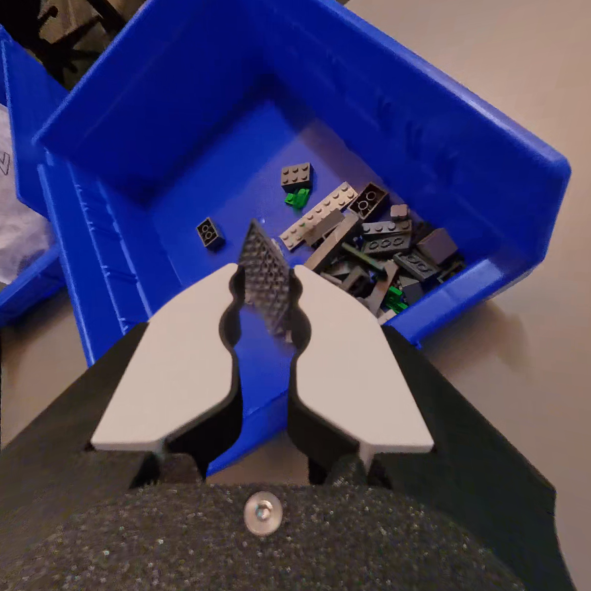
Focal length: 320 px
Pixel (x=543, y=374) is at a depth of 0.183 m.
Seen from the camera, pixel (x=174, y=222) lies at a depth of 0.307 m.
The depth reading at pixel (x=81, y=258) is 0.208 m.
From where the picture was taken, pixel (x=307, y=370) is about 0.080 m away.
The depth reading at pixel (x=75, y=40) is 1.690 m.
